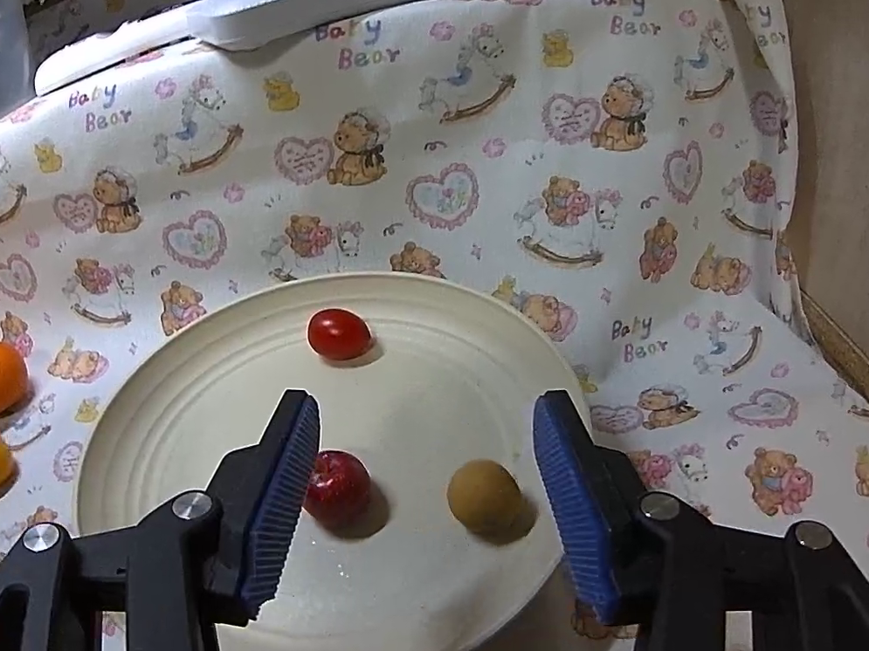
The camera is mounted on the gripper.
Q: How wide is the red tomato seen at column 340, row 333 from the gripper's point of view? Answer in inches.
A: roughly 1.2 in
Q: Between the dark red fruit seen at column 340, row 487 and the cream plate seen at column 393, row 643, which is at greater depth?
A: the dark red fruit
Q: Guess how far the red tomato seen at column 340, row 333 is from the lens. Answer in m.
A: roughly 0.236 m
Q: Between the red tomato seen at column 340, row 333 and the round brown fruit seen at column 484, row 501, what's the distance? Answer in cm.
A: roughly 10.8 cm
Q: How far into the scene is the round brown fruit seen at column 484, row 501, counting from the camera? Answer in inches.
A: roughly 6.1 in
